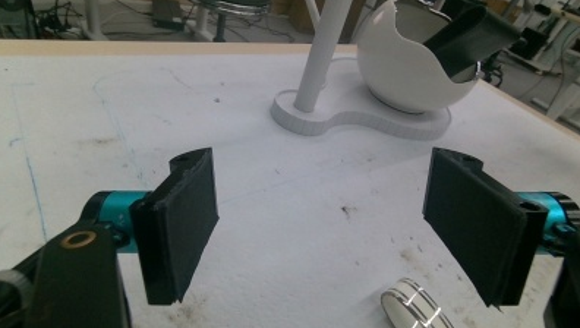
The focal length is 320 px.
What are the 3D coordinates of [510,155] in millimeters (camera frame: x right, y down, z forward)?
(271, -10, 385)

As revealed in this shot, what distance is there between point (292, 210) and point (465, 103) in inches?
15.65

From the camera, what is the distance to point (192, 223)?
8.5 cm

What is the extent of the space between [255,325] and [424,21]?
0.36 meters

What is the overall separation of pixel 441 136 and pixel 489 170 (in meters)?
0.06

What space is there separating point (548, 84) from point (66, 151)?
421.9cm

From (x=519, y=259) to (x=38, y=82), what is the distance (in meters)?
0.32

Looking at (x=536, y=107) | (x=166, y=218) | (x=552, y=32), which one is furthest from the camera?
(x=552, y=32)

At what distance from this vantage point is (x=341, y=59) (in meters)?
0.44

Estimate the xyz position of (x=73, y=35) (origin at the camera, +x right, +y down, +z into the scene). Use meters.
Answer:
(-1.061, -0.629, 1.562)

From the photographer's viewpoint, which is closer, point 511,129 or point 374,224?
point 374,224

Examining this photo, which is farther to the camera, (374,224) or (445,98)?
(445,98)

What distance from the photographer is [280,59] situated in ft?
1.35

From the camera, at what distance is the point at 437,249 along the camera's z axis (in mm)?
227

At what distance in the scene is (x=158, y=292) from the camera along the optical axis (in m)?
0.07

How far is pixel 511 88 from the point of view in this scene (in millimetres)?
2753

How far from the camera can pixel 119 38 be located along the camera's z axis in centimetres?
171.2

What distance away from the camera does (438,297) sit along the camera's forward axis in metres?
0.20

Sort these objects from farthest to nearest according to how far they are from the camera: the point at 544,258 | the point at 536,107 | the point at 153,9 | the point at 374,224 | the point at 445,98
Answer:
the point at 536,107 → the point at 153,9 → the point at 445,98 → the point at 544,258 → the point at 374,224

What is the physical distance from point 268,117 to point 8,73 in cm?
20.6

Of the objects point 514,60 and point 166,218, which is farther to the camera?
point 514,60

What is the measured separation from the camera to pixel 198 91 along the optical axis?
0.30 metres

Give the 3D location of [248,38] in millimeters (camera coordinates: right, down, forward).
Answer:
(-281, -842, 2143)
